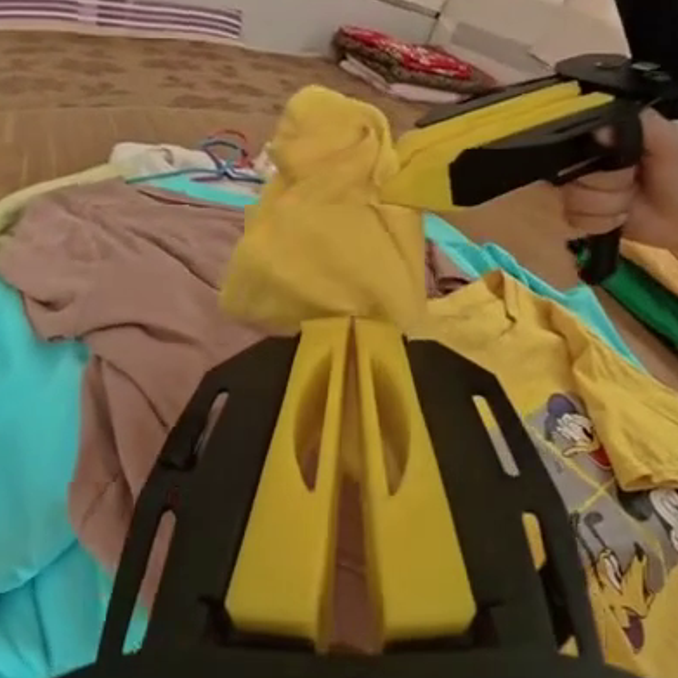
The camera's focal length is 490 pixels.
Q: Can you measure point (614, 583) to point (91, 319)?
(a) 155 centimeters
(b) 81 centimeters
(c) 42 centimeters
A: (c) 42 centimeters
Q: Can you measure point (470, 470) to point (248, 4)?
(a) 215 centimeters
(b) 371 centimeters
A: (a) 215 centimeters
Q: Can you measure point (127, 37) to point (267, 387)?
(a) 330 centimeters
(b) 116 centimeters
(c) 195 centimeters
(d) 556 centimeters
A: (c) 195 centimeters
